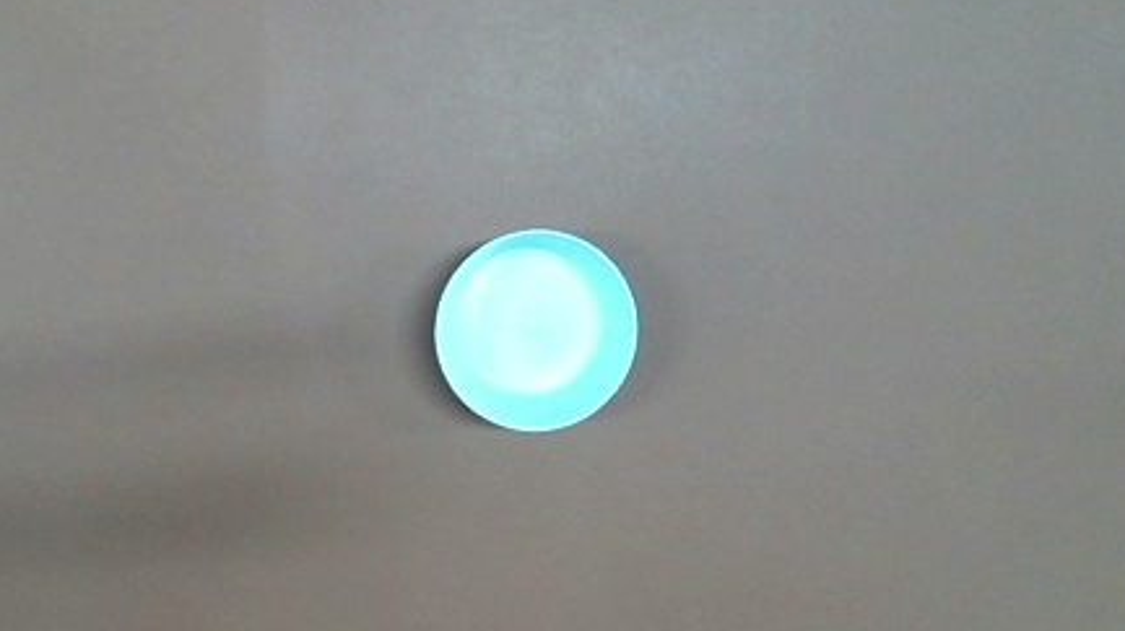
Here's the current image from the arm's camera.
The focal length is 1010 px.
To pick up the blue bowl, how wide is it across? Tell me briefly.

About 0.123 m.

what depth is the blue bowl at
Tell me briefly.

Its depth is about 0.619 m.

